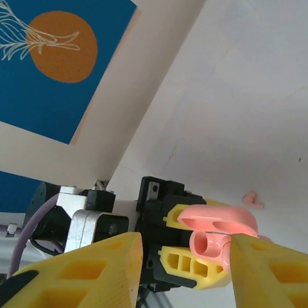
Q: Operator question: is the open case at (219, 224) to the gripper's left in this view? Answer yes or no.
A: no
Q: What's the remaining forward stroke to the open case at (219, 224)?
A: 0.055m
